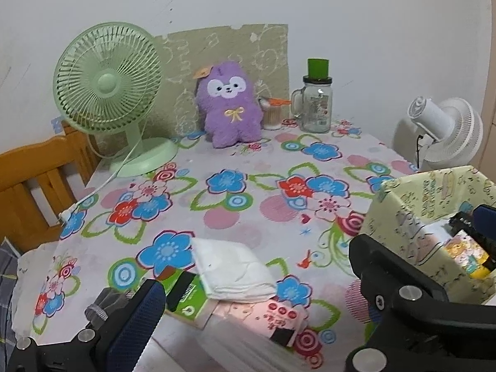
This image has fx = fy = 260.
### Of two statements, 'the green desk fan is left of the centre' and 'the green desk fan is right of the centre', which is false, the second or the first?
the second

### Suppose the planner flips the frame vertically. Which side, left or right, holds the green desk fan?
left

